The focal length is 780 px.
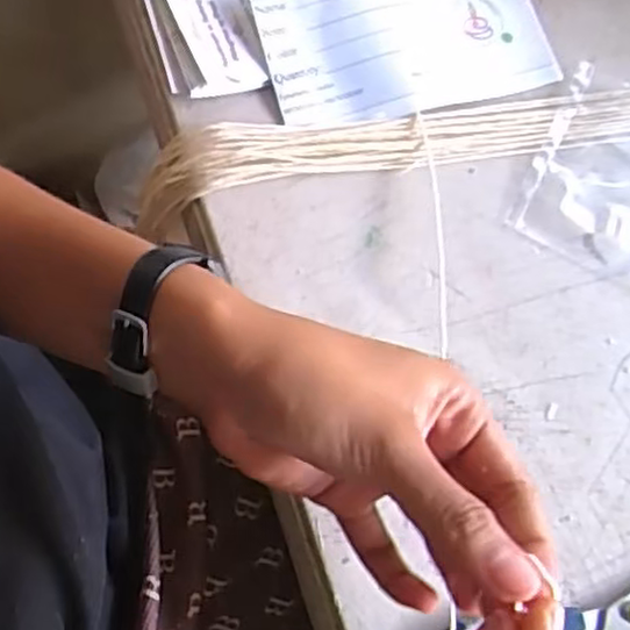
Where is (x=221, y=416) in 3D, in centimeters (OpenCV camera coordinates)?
(-3.4, 3.6, 27.4)

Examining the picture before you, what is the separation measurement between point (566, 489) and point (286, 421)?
0.24 m

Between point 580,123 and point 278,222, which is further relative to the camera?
point 580,123

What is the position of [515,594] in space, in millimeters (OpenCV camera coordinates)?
(58, 83, 234)

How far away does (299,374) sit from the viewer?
0.839 feet

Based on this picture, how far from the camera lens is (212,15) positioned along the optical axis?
46.5cm

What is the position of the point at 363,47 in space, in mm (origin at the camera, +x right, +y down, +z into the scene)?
(25, -153, 469)

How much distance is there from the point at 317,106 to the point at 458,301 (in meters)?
0.14

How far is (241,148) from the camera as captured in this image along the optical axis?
1.451 feet

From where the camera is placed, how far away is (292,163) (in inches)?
17.64

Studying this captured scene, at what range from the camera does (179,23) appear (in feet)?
1.51

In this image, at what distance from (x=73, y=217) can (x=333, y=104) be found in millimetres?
203

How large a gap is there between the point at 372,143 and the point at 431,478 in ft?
0.86

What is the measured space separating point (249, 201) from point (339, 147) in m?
0.06

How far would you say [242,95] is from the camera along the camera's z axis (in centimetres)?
45.8

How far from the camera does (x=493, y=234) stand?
1.530ft

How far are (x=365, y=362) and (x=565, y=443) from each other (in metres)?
0.22

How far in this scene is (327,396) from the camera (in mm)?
253

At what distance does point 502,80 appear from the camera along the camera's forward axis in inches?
19.37
